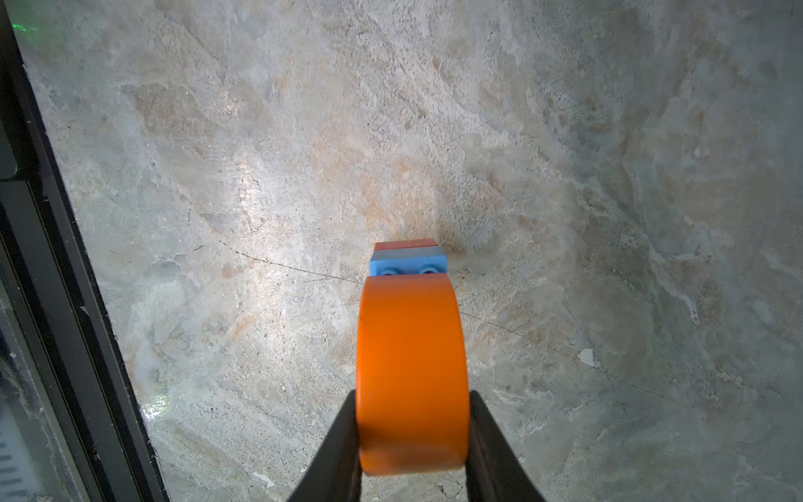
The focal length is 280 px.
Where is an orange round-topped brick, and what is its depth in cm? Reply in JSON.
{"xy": [411, 349], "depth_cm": 8.1}
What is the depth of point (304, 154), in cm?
21.2
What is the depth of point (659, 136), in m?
0.234
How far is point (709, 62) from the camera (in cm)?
22.7
